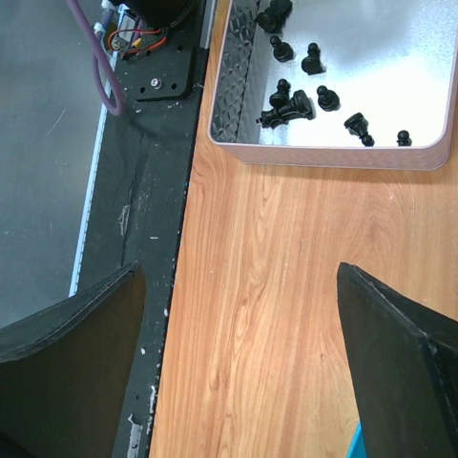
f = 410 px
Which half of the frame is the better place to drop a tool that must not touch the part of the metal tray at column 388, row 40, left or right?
Left.
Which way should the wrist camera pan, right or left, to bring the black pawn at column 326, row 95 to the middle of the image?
Right.
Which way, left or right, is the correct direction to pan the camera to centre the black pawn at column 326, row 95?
Right.
